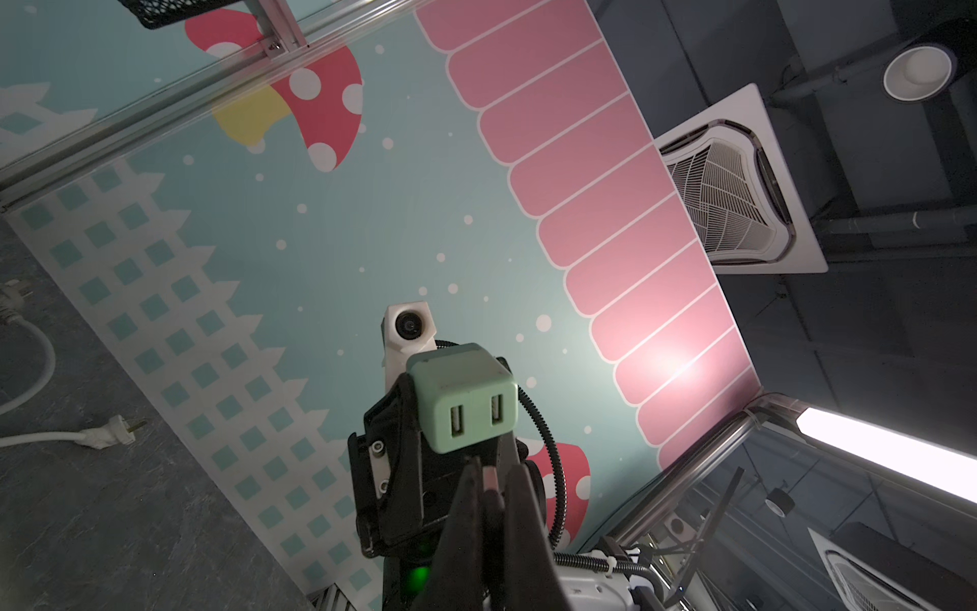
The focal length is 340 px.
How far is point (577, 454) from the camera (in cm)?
67.3
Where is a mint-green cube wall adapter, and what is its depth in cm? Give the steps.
Location: (465, 397)
Endpoints: (455, 349), (477, 442)
Size in pixels = sqrt((477 - 455)^2 + (442 - 349)^2) = 96 px
Physical size: about 4.5 cm
Distance from the camera = focal length * physical size / size in pixels = 340 * 4.5 / 96 = 15.9 cm
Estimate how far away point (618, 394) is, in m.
0.68
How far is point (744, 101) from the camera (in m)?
1.55
